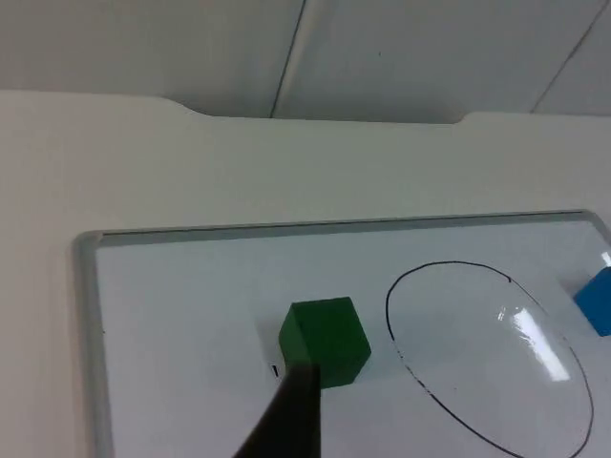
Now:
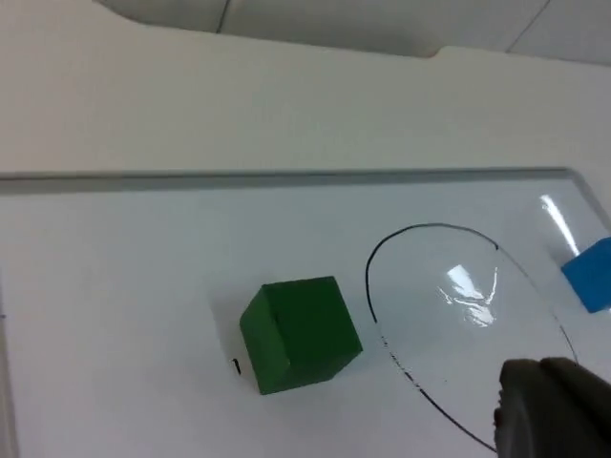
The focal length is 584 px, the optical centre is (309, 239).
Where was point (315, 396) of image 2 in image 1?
[339, 395]
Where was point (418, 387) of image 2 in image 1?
[429, 393]
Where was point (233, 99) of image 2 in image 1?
[278, 168]
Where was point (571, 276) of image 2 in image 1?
[582, 304]
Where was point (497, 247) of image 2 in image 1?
[510, 280]
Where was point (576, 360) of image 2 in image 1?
[584, 377]
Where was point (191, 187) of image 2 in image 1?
[242, 236]
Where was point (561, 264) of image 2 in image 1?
[573, 294]
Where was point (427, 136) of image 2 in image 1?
[447, 189]
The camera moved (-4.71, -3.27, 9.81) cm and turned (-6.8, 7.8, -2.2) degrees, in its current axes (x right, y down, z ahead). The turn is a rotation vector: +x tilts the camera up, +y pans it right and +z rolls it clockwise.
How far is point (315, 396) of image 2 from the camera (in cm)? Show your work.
In image 1: (339, 395)
Lens distortion: small
With the camera's turn undone = (339, 395) rotated by (6.8, -7.8, 2.2) degrees = (255, 322)
Shift in y = 322 − 396 = -74 px
Pixels from centre = 322 − 239 = 83 px
Depth = (focal length × move down − pixels from centre × move ahead) / shift = (584 × (-3.27) − 83 × 9.81) / (-74) = (-1909.68 − 814.23) / (-74) = -2723.91 / (-74) = 36.8 cm
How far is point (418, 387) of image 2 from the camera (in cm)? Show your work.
In image 1: (429, 393)
Lens distortion: small
With the camera's turn undone = (429, 393) rotated by (6.8, -7.8, 2.2) degrees = (342, 321)
Shift in x = 342 − 418 = -76 px
Pixels from centre = 342 − 309 = 33 px
Depth = (focal length × move right − pixels from centre × move ahead) / shift = (584 × (-4.71) − 33 × 9.81) / (-76) = (-2750.64 − 323.73) / (-76) = -3074.37 / (-76) = 40.5 cm
